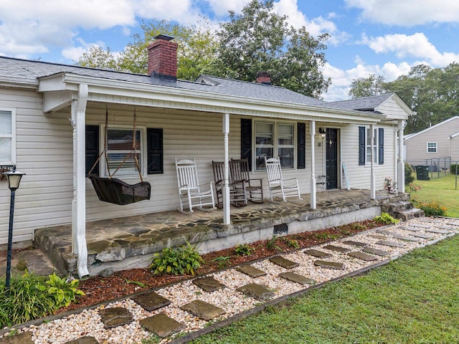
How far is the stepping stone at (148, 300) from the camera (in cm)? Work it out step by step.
Edge pixels: (131, 298), (170, 303)
Actual span ≈ 40.2 cm
Span in pixels = √((170 - 131)² + (303 - 298)²) = 39 px
Focal length ≈ 320 px
Depth = focal length × actual span / span in pixels = 320 × 40.2 / 39 = 329.8 cm
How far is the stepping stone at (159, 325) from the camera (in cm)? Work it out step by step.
Edge pixels: (139, 322), (184, 327)
Actual span ≈ 38.8 cm
Span in pixels = √((184 - 139)² + (327 - 322)²) = 45 px
Depth = focal length × actual span / span in pixels = 320 × 38.8 / 45 = 275.9 cm
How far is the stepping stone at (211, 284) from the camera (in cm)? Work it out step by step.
Edge pixels: (192, 281), (225, 286)
Actual span ≈ 38.9 cm
Span in pixels = √((225 - 192)² + (286 - 281)²) = 33 px
Depth = focal length × actual span / span in pixels = 320 × 38.9 / 33 = 377.2 cm
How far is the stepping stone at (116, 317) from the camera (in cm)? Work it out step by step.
Edge pixels: (101, 320), (131, 312)
Actual span ≈ 28.3 cm
Span in pixels = √((131 - 101)² + (320 - 312)²) = 31 px
Depth = focal length × actual span / span in pixels = 320 × 28.3 / 31 = 292.1 cm
